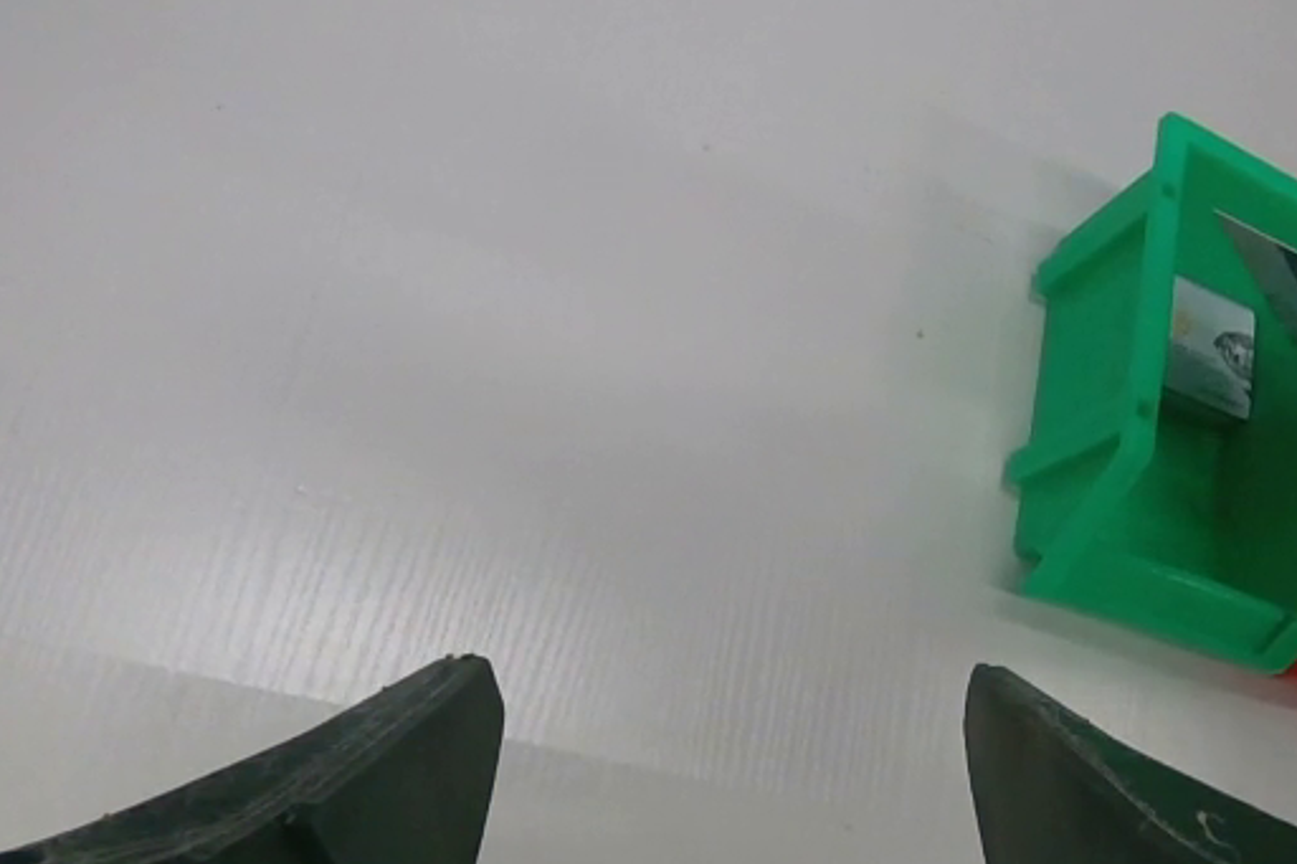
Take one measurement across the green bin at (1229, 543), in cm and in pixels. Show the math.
Physical size: about 18.5 cm
Edge pixels: (1179, 643), (1256, 157)
Size in the image = sqrt((1256 - 1179)^2 + (643 - 157)^2) = 492 px
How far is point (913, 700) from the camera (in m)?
0.36
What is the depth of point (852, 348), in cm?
38.5
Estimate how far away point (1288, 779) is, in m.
0.42
